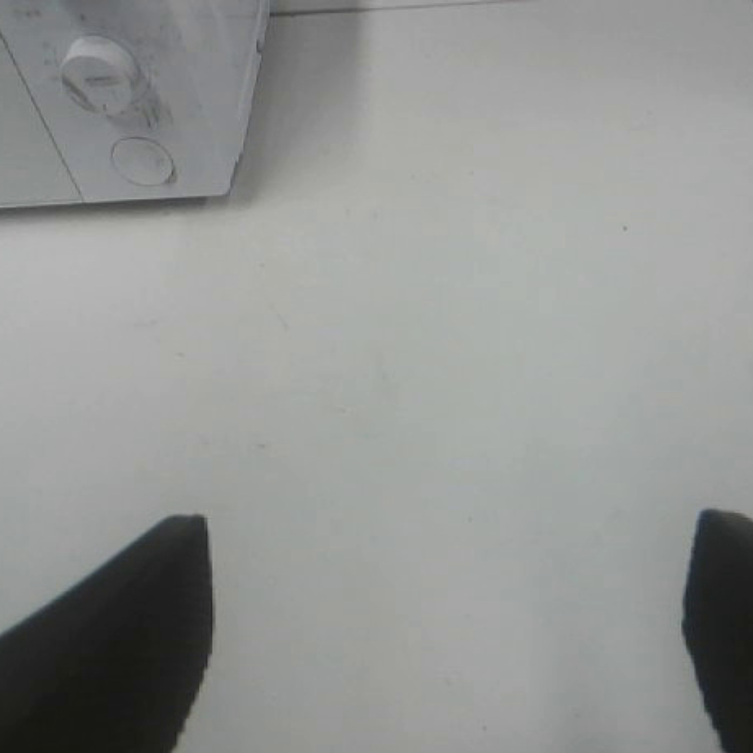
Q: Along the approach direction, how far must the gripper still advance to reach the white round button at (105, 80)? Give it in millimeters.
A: About 359 mm.
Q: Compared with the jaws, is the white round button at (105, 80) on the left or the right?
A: Left.
